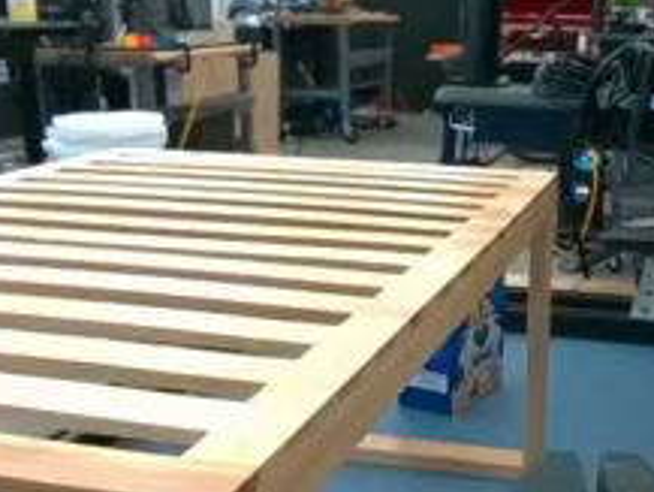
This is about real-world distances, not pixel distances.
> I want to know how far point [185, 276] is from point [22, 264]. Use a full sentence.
Going straight from point [185, 276] to point [22, 264] covers 5.5 cm.
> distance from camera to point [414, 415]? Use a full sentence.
The camera is separated from point [414, 415] by 61.3 cm.
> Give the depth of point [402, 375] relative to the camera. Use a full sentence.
The range from the camera to point [402, 375] is 25.7 cm.
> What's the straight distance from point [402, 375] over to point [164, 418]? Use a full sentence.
In the real scene, point [402, 375] and point [164, 418] are separated by 7.6 cm, point to point.
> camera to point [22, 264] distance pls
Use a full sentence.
The scene depth at point [22, 264] is 32.9 cm.
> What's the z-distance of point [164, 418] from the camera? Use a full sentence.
The distance from the camera to point [164, 418] is 20.2 cm.
